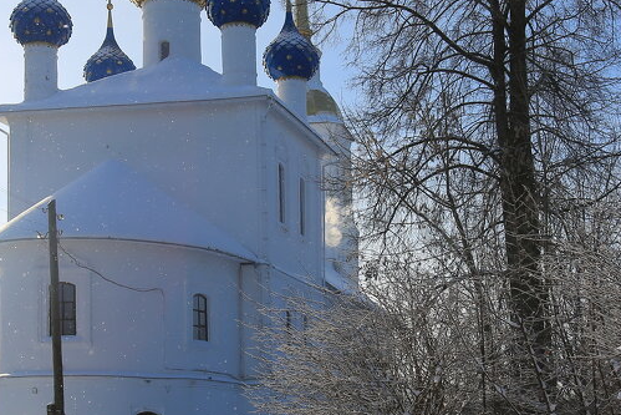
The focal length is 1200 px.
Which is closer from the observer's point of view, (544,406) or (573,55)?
(544,406)

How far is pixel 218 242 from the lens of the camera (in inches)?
1119

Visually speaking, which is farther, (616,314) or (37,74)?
(37,74)

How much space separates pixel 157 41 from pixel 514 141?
18591mm

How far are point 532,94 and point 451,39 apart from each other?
1.37 m

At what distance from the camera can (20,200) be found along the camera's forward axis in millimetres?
31086

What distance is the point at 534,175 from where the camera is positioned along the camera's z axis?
625 inches

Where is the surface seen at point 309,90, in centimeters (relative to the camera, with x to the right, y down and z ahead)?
(-5, -414, 4256)

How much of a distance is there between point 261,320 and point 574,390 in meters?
17.1

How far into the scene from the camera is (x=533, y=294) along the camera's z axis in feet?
44.2

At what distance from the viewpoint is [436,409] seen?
13455mm

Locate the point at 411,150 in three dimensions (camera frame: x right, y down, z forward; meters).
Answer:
(1.35, -0.77, 16.21)

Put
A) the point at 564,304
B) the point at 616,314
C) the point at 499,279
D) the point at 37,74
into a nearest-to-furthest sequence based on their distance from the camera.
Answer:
the point at 616,314
the point at 564,304
the point at 499,279
the point at 37,74

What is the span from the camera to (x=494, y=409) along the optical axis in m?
13.7

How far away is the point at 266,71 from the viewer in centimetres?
3658

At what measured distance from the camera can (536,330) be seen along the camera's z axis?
14.5 meters

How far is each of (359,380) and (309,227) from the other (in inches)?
853

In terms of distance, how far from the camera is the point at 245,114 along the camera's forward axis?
30.3m

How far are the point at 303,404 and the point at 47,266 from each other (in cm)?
1378

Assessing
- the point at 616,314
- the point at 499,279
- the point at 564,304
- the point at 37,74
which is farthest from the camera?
the point at 37,74

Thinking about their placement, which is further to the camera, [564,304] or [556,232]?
[556,232]

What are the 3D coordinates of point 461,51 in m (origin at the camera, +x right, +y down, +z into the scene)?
(2.06, -2.13, 16.51)

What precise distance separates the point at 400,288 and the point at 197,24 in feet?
66.0
